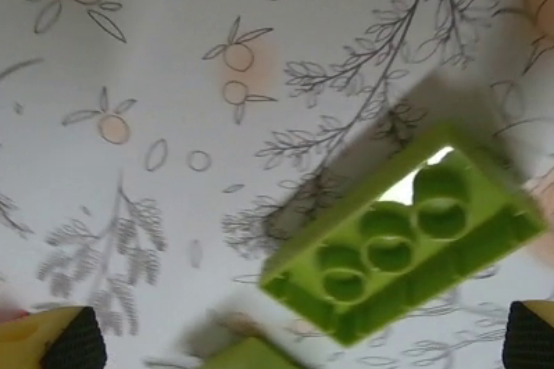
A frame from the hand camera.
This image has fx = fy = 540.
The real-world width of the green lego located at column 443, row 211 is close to 3.2 centimetres.
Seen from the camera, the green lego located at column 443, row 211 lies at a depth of 12.1 centimetres.
